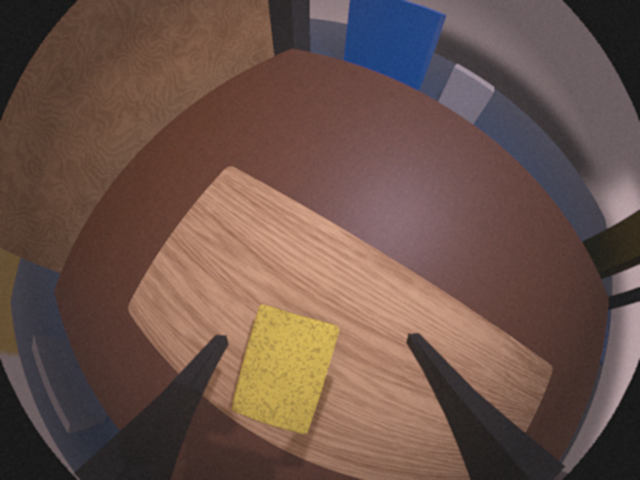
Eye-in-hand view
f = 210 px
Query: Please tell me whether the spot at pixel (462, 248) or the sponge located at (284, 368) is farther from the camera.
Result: The spot at pixel (462, 248).
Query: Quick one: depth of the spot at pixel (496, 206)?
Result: Around 24.1 cm.
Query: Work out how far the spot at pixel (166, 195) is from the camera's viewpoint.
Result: Around 23.5 cm.
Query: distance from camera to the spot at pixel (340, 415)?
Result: Around 15.6 cm.
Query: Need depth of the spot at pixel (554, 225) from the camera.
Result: Around 23.7 cm.
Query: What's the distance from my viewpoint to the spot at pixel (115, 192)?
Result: Around 23.9 cm.
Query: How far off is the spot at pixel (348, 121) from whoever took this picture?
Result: Around 28.1 cm.
